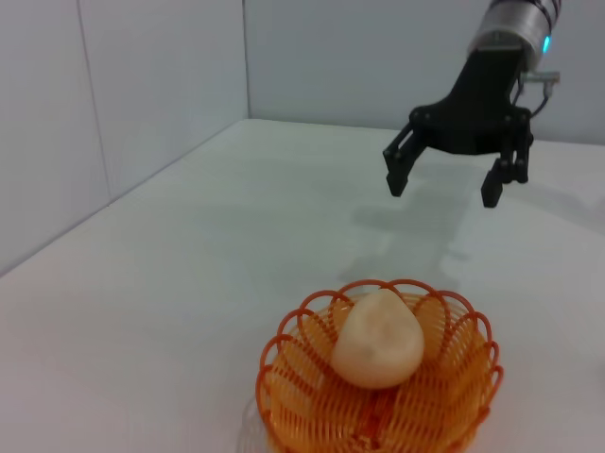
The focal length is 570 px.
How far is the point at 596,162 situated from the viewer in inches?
29.98

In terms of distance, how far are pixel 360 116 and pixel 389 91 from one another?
60mm

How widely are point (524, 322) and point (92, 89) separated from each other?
45.5 cm

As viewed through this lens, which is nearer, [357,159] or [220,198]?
[220,198]

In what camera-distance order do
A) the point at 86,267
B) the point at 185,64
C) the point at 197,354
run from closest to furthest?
the point at 197,354
the point at 86,267
the point at 185,64

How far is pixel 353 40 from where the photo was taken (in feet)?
2.806

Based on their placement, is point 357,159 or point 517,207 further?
point 357,159

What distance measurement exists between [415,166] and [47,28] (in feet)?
1.492

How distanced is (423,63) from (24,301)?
0.625m

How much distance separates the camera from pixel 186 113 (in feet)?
2.513

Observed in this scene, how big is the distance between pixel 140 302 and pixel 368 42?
0.556 metres

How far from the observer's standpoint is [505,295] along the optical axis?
1.573ft

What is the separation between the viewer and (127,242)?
0.566 meters

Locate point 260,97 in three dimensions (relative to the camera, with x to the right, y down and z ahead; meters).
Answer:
(-0.058, -0.213, 0.934)

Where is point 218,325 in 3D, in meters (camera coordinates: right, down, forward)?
(-0.060, 0.075, 0.444)

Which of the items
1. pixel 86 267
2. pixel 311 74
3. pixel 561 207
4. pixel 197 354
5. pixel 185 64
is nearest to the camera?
pixel 197 354

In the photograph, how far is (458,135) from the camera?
436mm

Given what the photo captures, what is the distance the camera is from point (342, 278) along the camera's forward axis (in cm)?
50.3

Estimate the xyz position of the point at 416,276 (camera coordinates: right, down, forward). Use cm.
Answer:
(10.6, 4.2, 50.8)

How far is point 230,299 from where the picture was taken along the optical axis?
18.70 inches

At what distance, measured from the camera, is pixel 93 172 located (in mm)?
602

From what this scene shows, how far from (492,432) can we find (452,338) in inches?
2.83
